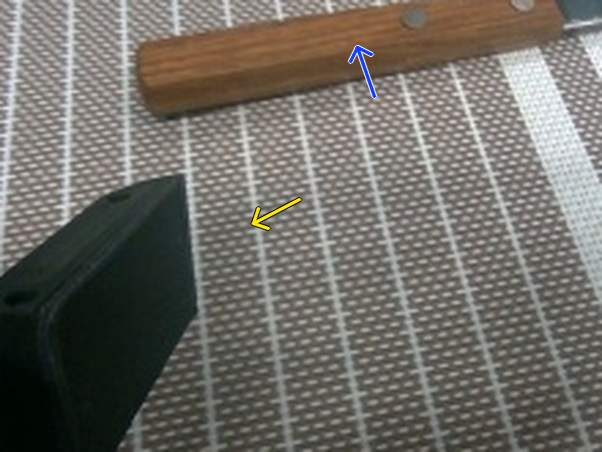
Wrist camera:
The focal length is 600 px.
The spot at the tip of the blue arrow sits 12.9 cm from the camera.
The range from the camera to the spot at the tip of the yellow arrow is 12.5 cm.
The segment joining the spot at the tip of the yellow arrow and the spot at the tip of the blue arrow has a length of 4.4 cm.
